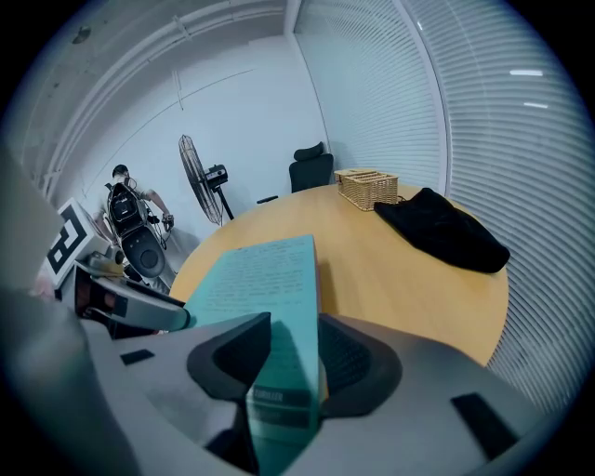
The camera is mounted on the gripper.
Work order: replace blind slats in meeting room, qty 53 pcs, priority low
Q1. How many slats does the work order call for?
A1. The work order calls for 53 pcs.

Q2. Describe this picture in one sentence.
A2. A wrist or gripper camera looks over a round wooden table with a teal book between the gripper's fingers, a wicker basket and a black cloth item on it, and a fan, an office chair and a person in the background.

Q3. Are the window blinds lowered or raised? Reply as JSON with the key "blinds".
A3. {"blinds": "lowered"}

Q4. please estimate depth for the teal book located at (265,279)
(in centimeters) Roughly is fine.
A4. Around 14 centimeters

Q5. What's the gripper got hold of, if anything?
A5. a teal book

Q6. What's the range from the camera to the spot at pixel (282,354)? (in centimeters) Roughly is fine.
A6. Around 9 centimeters

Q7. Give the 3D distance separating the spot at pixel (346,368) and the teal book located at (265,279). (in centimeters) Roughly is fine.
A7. Around 10 centimeters

